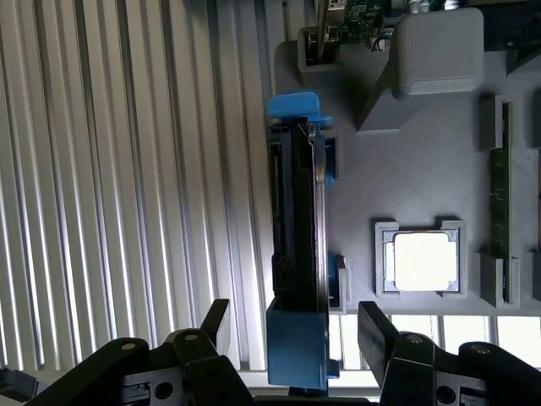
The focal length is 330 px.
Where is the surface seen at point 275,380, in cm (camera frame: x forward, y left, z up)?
(13.3, -0.2, -7.0)

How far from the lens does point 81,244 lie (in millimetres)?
304

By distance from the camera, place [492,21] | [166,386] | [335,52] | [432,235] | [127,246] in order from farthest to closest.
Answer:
[127,246]
[432,235]
[335,52]
[492,21]
[166,386]

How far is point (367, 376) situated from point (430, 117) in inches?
8.37

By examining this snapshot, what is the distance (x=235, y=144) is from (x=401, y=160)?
132mm

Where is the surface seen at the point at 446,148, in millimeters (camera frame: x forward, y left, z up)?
(245, -131, 43)

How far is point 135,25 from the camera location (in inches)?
11.12

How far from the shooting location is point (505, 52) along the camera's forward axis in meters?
0.226

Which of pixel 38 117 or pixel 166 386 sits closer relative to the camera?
pixel 166 386

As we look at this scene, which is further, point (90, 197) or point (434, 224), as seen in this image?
point (90, 197)

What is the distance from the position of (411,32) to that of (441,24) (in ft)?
0.036

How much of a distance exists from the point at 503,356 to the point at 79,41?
36.0 centimetres

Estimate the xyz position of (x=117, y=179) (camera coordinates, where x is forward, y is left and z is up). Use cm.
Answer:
(29.4, 13.6, 2.4)

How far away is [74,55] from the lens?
293 mm

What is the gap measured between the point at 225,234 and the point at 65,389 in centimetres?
20.6

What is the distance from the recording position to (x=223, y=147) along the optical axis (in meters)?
0.278

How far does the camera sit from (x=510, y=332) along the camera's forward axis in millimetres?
255

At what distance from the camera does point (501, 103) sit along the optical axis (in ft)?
0.734

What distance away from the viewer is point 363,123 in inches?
8.50

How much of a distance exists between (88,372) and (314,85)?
22.6 centimetres

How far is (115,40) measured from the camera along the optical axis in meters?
0.286

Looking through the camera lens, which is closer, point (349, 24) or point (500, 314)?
point (349, 24)

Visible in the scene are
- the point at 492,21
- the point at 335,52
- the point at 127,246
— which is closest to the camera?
the point at 492,21
